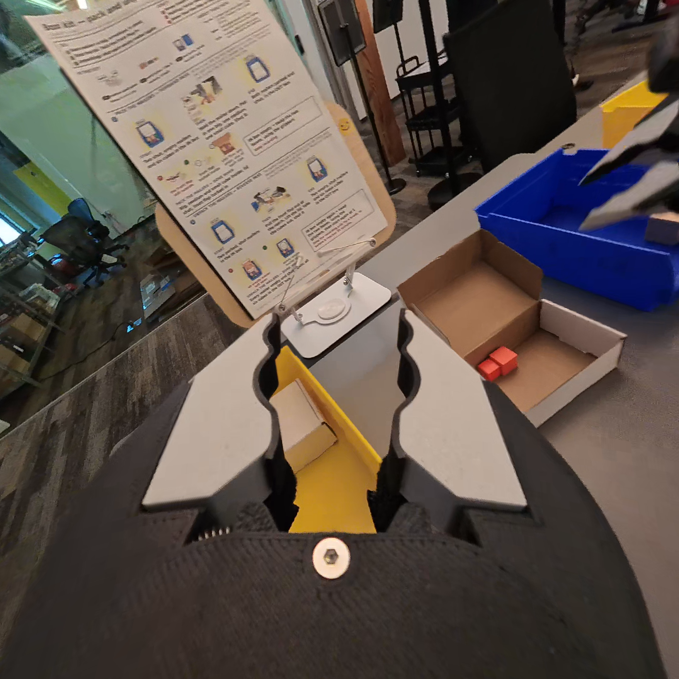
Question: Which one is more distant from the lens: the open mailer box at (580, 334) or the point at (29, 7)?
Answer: The point at (29, 7).

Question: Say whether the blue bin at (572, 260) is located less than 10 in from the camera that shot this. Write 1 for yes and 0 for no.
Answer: 0

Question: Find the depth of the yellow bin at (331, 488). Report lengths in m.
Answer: I'd estimate 0.418 m.

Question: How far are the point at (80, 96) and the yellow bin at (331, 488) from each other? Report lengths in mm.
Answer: About 604 mm, straight-line.

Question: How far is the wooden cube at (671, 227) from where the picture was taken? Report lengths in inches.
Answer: That's 17.6 in.

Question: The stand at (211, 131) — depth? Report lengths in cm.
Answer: 44.2 cm from the camera.

